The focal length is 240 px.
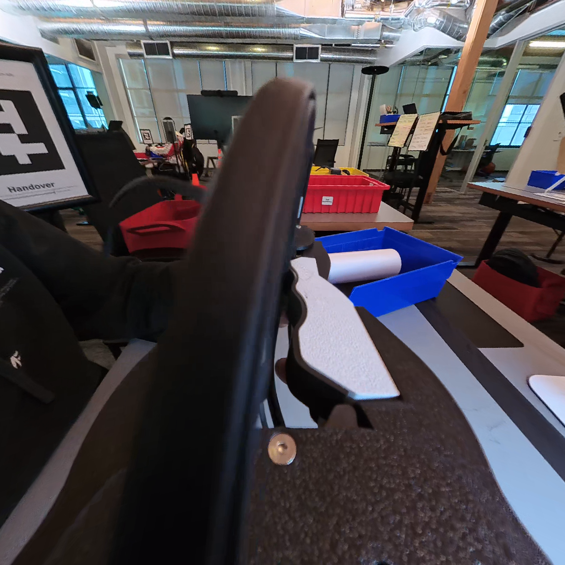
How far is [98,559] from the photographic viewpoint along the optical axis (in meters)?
0.037

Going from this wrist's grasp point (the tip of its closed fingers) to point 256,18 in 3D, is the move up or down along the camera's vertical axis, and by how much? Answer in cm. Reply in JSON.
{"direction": "up", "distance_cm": 450.9}

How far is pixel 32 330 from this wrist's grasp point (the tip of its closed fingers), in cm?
34.6

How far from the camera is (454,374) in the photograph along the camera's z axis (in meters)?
0.364

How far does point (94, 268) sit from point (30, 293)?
75 millimetres

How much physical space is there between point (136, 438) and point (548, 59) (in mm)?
6849

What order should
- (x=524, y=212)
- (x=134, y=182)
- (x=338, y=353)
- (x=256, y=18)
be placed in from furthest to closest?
(x=256, y=18)
(x=524, y=212)
(x=134, y=182)
(x=338, y=353)

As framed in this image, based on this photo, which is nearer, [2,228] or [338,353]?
[338,353]

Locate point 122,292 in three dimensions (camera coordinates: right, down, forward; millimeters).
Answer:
(-246, 15, 365)

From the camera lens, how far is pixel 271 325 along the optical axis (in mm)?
61

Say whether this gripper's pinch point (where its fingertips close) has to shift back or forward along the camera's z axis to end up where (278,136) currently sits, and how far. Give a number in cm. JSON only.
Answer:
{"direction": "back", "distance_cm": 9.0}

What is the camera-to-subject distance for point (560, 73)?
326.9 centimetres

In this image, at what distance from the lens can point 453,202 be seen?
4398 millimetres

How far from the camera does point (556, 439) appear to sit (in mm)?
288

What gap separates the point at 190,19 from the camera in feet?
13.420

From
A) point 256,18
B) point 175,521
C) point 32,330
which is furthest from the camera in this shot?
point 256,18

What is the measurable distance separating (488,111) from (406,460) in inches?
261.78

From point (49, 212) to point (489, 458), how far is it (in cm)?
95.8

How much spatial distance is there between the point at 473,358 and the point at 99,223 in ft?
3.655

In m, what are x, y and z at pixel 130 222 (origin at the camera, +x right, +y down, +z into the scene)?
(-0.601, -0.240, 0.940)

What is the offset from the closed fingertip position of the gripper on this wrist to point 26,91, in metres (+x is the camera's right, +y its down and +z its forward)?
(-0.532, -0.390, 0.350)

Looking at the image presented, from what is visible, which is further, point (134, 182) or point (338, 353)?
point (134, 182)

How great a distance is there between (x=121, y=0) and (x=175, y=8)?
2.510 ft

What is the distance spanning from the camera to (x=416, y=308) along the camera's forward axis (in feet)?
1.656

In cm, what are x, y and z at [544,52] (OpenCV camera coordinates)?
(422.5, -369.9, 381.7)

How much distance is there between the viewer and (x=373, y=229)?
62.5 cm

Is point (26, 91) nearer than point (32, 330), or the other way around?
point (32, 330)
